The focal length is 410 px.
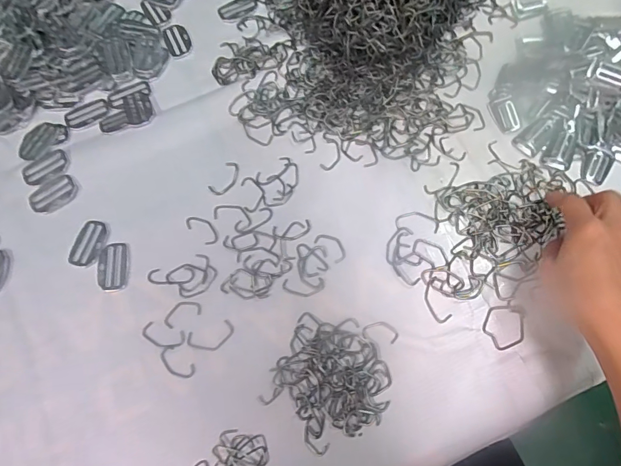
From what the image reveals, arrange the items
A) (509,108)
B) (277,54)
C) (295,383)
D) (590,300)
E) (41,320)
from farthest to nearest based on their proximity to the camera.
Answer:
1. (277,54)
2. (509,108)
3. (41,320)
4. (295,383)
5. (590,300)

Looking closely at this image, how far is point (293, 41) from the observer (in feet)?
1.569

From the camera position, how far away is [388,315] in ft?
1.186

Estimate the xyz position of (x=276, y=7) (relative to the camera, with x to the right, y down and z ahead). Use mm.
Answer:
(-38, -261, 503)

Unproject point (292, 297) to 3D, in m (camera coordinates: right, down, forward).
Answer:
(-0.016, 0.060, 0.376)

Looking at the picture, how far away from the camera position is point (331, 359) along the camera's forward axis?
0.351m

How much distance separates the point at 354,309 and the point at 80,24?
1.471 ft

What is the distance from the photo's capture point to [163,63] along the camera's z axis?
19.13 inches

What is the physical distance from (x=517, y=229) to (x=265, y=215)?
0.242m

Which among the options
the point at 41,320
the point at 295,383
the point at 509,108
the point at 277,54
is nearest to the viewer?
the point at 295,383

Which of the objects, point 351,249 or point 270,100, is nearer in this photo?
point 351,249

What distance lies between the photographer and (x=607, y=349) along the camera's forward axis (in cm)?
25.5

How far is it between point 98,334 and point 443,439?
0.312m

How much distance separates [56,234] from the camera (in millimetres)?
417

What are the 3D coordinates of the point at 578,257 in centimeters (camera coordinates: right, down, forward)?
(19.3, 1.8, 28.4)

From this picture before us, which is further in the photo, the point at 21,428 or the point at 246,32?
the point at 246,32

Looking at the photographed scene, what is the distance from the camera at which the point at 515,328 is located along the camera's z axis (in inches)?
13.63

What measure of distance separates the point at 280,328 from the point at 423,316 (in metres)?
0.128

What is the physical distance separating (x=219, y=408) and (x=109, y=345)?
0.114 meters

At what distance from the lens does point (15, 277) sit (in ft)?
1.332

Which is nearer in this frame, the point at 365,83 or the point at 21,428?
the point at 21,428

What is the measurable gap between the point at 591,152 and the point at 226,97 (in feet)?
1.244

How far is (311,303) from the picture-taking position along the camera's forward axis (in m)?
0.373
